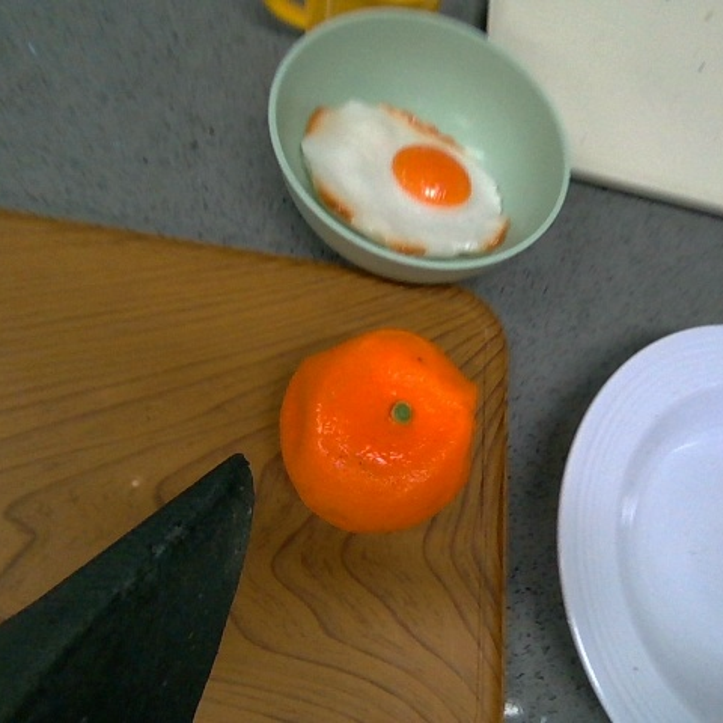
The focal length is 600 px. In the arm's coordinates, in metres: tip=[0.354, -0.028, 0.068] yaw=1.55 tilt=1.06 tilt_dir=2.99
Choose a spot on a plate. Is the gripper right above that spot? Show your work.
Plate: pixel (672, 512)
Going straight down, the gripper lands at: (367, 608)
Gap right in the picture: about 0.144 m
Gap up in the picture: about 0.051 m
Picture right, in the arm's axes = (cos(yaw), sin(yaw)) = (cos(1.55), sin(1.55)) = (0.021, 1.000)
Picture up, in the arm's axes = (-sin(yaw), cos(yaw)) = (-1.000, 0.021)
Move = gap right * picture right + gap up * picture up = 0.144 * (0.021, 1.000) + 0.051 * (-1.000, 0.021) = (-0.048, 0.145) m
New position = tip + move = (0.354, -0.028) + (-0.048, 0.145) = (0.306, 0.117) m
Distance to move = sqrt((-0.048)^2 + 0.145^2) = 0.153 m
Lined up (within 0.02 m)? 0.153 >= 0.02, so no
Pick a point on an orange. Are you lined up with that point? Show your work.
Orange: pixel (378, 431)
Going straight down, the gripper lands at: (367, 608)
Gap right in the picture: about -0.010 m
Gap up in the picture: about 0.046 m
Picture right, in the arm's axes = (cos(yaw), sin(yaw)) = (cos(1.55), sin(1.55)) = (0.021, 1.000)
Picture up, in the arm's axes = (-sin(yaw), cos(yaw)) = (-1.000, 0.021)
Move = gap right * picture right + gap up * picture up = -0.010 * (0.021, 1.000) + 0.046 * (-1.000, 0.021) = (-0.046, -0.009) m
New position = tip + move = (0.354, -0.028) + (-0.046, -0.009) = (0.308, -0.037) m
Distance to move = sqrt((-0.046)^2 + (-0.009)^2) = 0.047 m
Lined up (within 0.02 m)? 0.047 >= 0.02, so no
